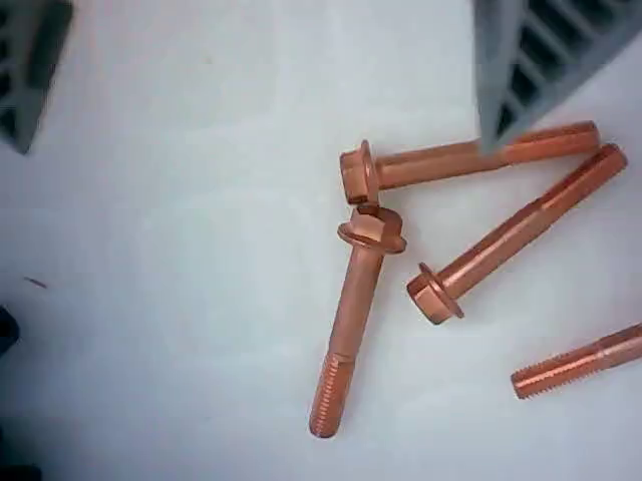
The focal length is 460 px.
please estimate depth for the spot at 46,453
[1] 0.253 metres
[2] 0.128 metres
[1] 0.253 metres
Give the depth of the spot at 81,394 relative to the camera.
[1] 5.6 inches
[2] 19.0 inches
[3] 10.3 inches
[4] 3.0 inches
[3] 10.3 inches
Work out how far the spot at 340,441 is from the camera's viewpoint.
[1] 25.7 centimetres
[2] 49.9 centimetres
[1] 25.7 centimetres
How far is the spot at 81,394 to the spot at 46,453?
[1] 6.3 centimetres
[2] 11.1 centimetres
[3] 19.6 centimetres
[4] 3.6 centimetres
[4] 3.6 centimetres
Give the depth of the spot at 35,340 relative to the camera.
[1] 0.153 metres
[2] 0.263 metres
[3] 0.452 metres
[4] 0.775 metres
[2] 0.263 metres
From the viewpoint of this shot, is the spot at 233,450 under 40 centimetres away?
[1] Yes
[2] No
[1] Yes
